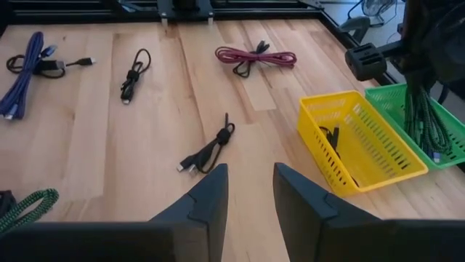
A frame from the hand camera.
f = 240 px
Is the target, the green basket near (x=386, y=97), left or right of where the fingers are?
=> Right.
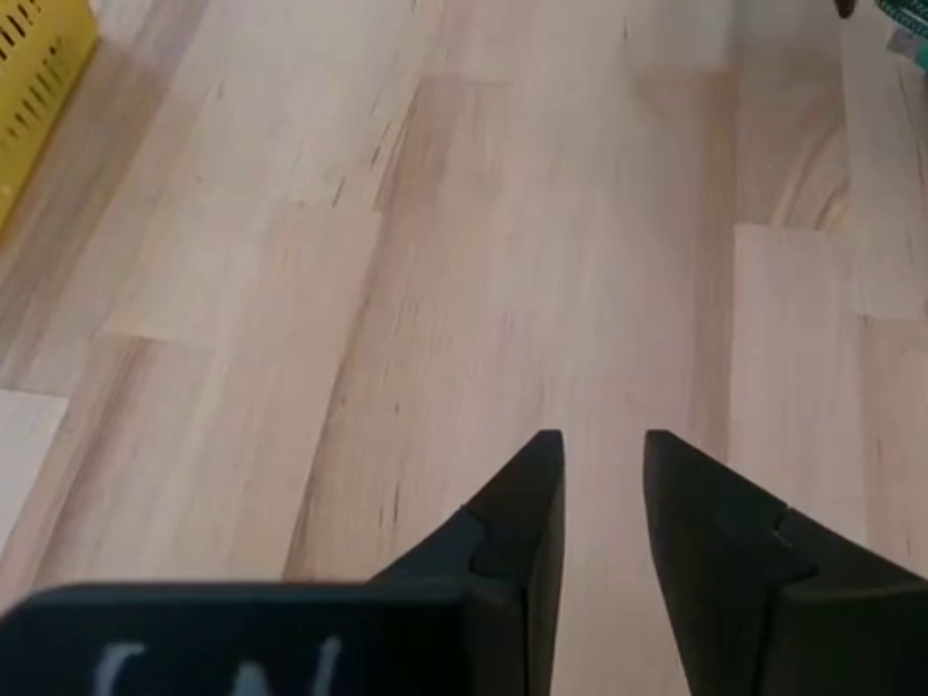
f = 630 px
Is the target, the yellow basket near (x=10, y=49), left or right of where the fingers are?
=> Left.
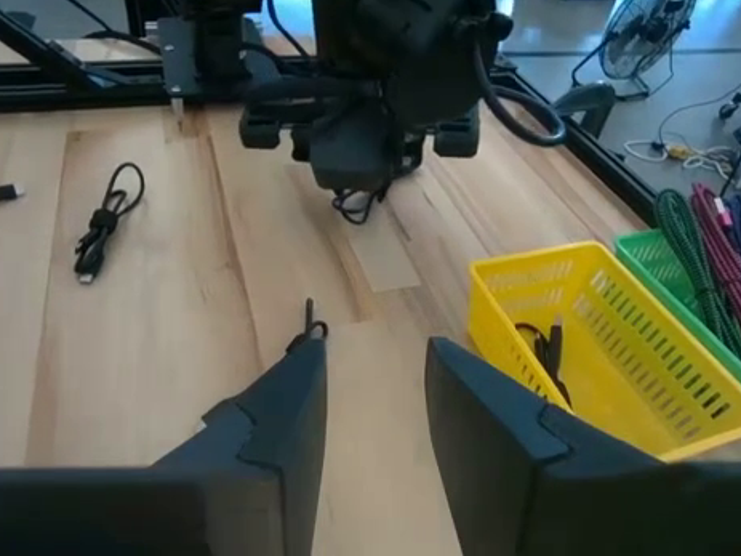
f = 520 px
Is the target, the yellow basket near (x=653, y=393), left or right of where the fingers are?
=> Right.
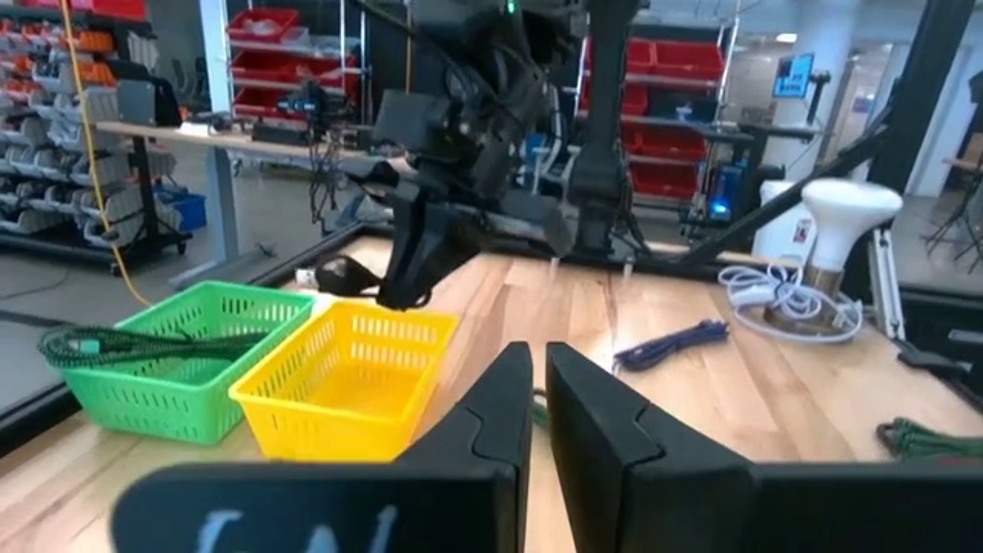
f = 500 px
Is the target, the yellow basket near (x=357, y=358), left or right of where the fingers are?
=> Left.
